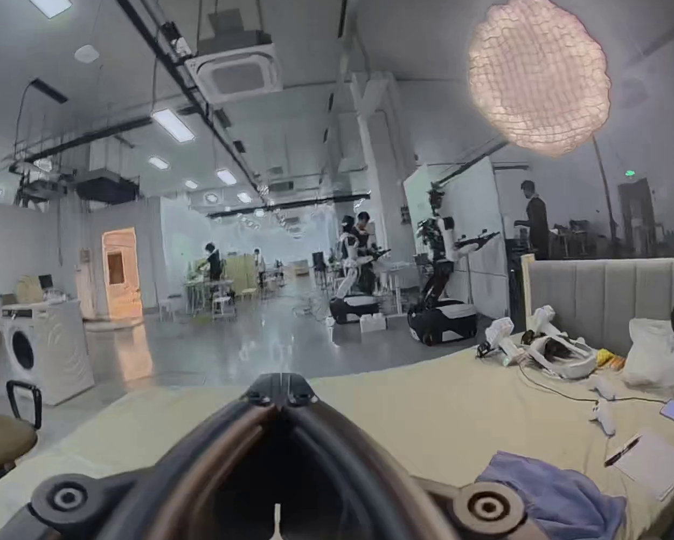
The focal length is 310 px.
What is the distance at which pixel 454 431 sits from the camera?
0.74m

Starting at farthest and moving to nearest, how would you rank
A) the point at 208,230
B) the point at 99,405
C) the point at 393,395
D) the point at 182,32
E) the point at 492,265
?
the point at 208,230
the point at 182,32
the point at 492,265
the point at 99,405
the point at 393,395

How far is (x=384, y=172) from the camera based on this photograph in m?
6.37

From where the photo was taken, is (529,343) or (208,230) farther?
(208,230)

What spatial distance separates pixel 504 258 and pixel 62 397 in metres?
4.22

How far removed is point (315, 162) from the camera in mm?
8033

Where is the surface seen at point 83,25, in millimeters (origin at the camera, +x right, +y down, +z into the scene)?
(-3778, -3829, 2495)

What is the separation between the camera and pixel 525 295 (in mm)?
1415

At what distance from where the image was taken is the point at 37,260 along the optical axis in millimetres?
4669

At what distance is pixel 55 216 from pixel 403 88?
30.579ft

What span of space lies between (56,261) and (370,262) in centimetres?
716.5

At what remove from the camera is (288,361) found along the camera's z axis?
296.8 cm

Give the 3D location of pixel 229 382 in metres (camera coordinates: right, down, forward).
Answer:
(-0.899, 0.992, 2.433)

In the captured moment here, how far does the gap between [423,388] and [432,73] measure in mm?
7532

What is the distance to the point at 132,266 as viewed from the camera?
6.13 meters

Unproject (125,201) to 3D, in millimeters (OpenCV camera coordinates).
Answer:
(-5056, -1623, 6024)

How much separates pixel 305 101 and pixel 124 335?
6572 millimetres

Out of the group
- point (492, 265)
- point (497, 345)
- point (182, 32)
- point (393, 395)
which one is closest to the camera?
point (393, 395)

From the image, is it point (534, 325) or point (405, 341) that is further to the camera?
point (405, 341)

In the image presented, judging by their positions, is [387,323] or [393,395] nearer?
[393,395]

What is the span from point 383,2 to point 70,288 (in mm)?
8875

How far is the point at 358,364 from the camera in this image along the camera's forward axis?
2708 mm

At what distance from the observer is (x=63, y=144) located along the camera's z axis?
369.4 cm
